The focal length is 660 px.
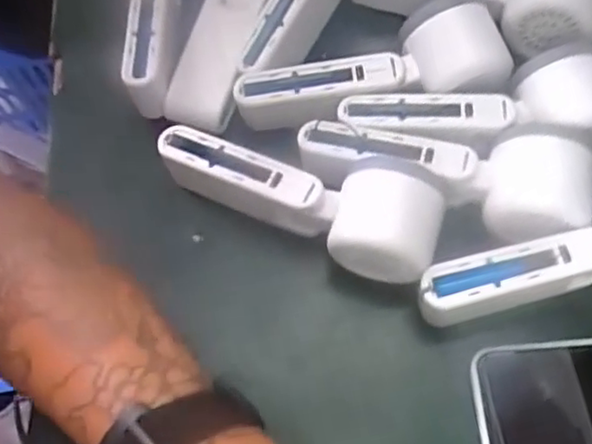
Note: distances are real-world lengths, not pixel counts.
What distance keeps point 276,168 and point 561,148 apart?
155 mm

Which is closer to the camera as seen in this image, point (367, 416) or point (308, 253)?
point (367, 416)

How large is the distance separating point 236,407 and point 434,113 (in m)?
0.21

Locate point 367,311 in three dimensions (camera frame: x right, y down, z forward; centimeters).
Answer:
(4.1, 5.1, 37.5)

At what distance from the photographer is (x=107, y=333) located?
28.6cm

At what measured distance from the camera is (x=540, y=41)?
0.41 m

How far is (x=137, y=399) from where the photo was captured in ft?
0.87

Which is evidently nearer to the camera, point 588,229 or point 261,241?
point 588,229

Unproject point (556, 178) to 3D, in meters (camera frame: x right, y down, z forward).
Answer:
(0.140, -0.024, 0.350)

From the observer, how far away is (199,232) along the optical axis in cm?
40.0

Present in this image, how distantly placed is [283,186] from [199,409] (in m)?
0.14

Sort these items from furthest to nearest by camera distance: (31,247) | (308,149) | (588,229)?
(308,149) > (588,229) > (31,247)

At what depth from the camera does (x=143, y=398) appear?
0.27 meters

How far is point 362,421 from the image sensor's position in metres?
0.35

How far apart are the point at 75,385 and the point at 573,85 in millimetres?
320

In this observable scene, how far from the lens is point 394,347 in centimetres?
36.6

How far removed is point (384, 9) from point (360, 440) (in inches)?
10.90

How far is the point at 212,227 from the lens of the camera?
0.40 metres

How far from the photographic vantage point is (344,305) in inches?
14.80

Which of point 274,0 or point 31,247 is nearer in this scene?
point 31,247

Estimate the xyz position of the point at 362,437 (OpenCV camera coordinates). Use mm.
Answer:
(35, 113, 347)

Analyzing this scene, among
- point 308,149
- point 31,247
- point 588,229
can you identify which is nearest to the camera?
point 31,247

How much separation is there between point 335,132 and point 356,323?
110 mm
